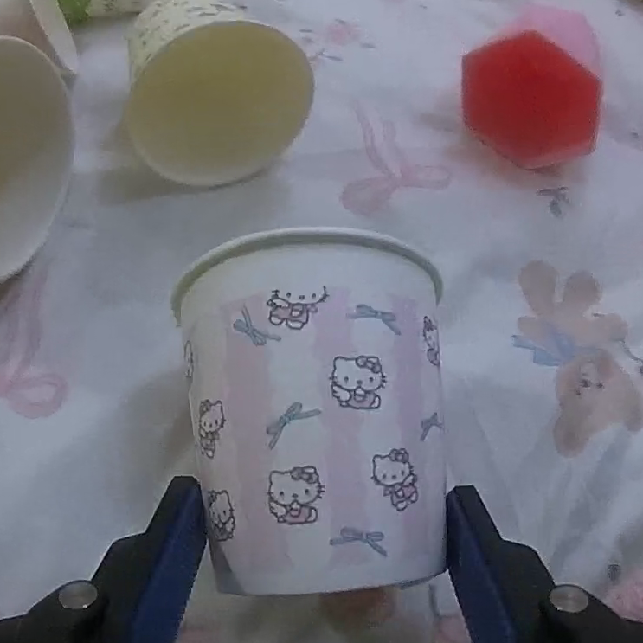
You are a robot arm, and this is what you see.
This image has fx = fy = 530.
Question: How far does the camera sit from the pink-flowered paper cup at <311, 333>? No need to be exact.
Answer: Relative to the camera, the pink-flowered paper cup at <311, 333> sits at a depth of 10 cm.

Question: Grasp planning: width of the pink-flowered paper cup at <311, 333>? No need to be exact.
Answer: The real-world width of the pink-flowered paper cup at <311, 333> is close to 5 cm.

